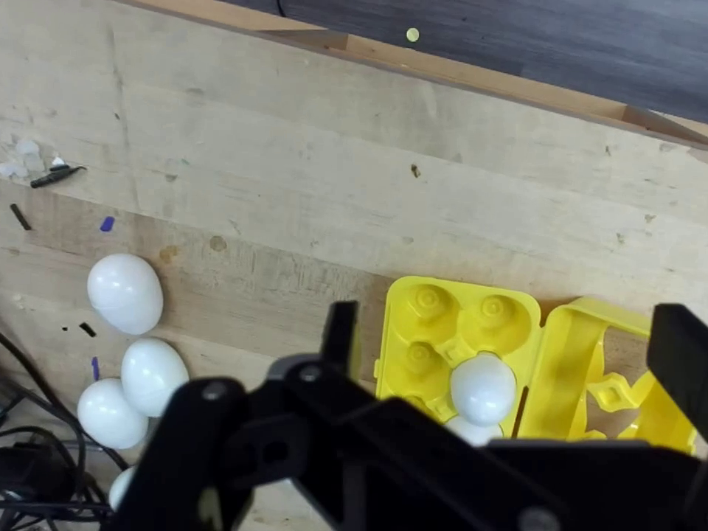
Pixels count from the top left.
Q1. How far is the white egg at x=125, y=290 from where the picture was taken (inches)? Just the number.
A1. 14.6

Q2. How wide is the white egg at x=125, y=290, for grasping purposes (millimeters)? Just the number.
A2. 58

